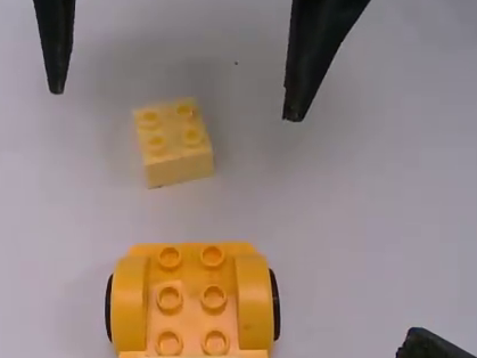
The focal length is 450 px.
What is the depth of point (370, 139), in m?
0.223
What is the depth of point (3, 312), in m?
0.185
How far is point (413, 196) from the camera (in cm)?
20.2
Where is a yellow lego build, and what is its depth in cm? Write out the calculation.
Position in the image: (174, 145)
Opposite edges: (166, 103), (182, 180)
Size in pixels = √((182 - 166)² + (180 - 103)²) = 79 px
Physical size ≈ 3.9 cm
Depth = focal length · physical size / size in pixels = 450 · 3.9 / 79 = 22.2 cm
